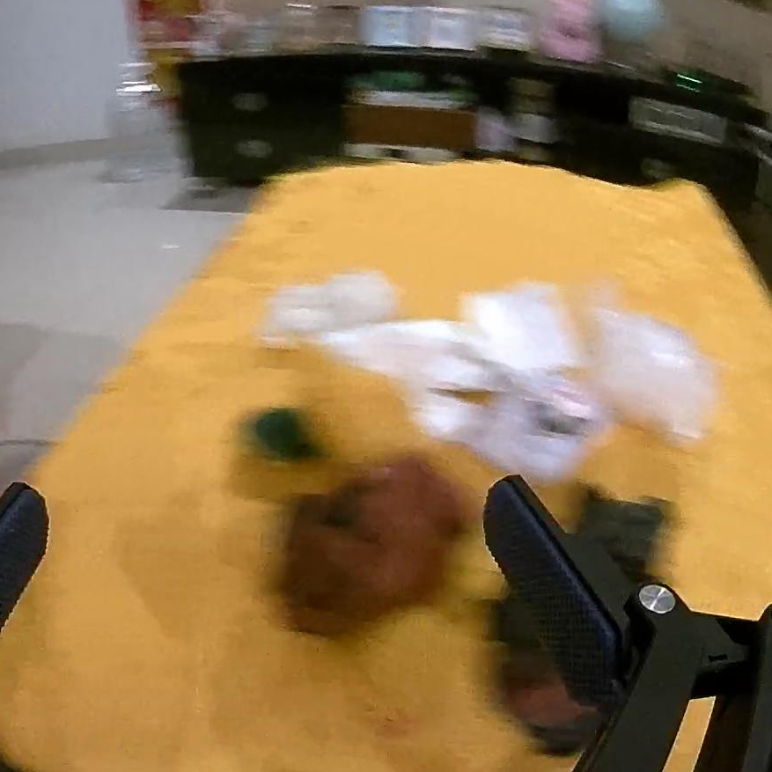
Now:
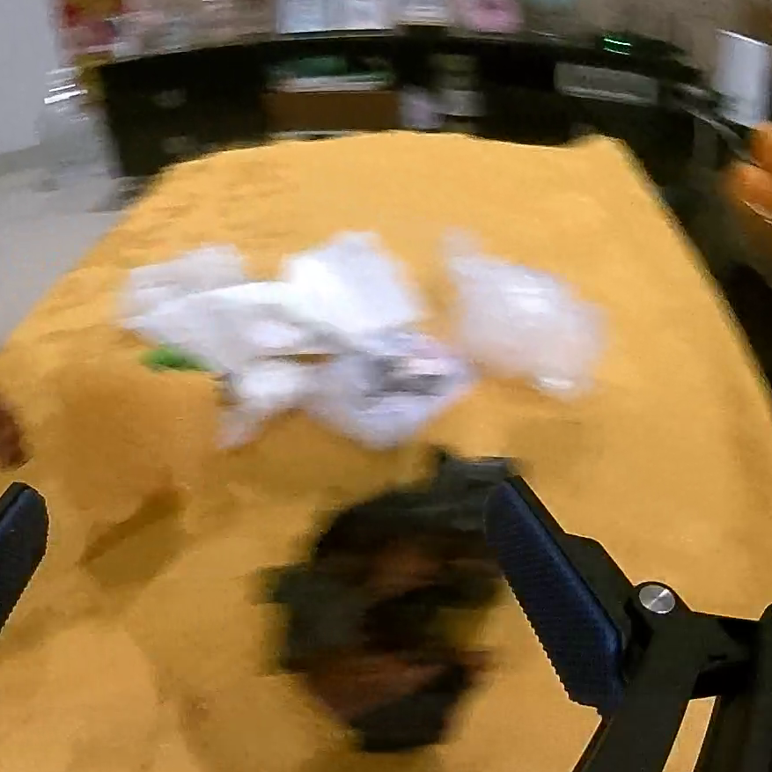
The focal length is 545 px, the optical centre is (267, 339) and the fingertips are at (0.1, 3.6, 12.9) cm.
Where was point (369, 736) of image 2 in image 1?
[549, 741]
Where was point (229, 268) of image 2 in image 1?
[390, 298]
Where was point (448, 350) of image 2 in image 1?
[592, 395]
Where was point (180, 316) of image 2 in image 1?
[351, 344]
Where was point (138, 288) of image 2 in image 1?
[288, 307]
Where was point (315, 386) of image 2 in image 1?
[478, 422]
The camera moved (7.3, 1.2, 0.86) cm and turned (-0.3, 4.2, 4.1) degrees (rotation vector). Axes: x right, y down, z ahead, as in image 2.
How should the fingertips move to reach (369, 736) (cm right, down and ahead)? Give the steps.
In image 1: (549, 741)
Lens distortion: too large to triangulate
Depth by eye ≈ 13.3 cm
Right of the camera ≈ 3.1 cm
Down from the camera ≈ 12.2 cm
Offset = (right, down, depth) - fingertips = (3.1, 12.2, 13.3) - (0.1, 3.6, 12.9) = (3.0, 8.6, 0.4) cm
Would the fingertips close on that exact spot? no
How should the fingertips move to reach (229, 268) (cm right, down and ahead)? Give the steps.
In image 1: (390, 298)
Lens distortion: small
Corrected for the turn = (390, 298) rotated by (0.3, -4.2, -4.1) degrees = (345, 289)
Disparity in x = 345 - 229 = 116 px
Pixels from centre = 345 - 267 = 78 px
Depth = (focal length · move right - pixels from centre · move ahead) / disparity = (545 · 7.3 - 78 · 0.86) / 116 = (3978.5 - 67.08) / 116 = 3911.42 / 116 = 33.7 cm
Right of the camera = (x - centre x) · depth / focal length = (229 - 267) · 33.7 / 545 = -2.3 cm
Down from the camera = (y - centre y) · depth / focal length = (268 - 339) · 33.7 / 545 = -4.4 cm
Offset = (right, down, depth) - fingertips = (-2.3, -4.4, 33.7) - (0.1, 3.6, 12.9) = (-2.4, -8.0, 20.8) cm
Would the fingertips close on that exact spot? no
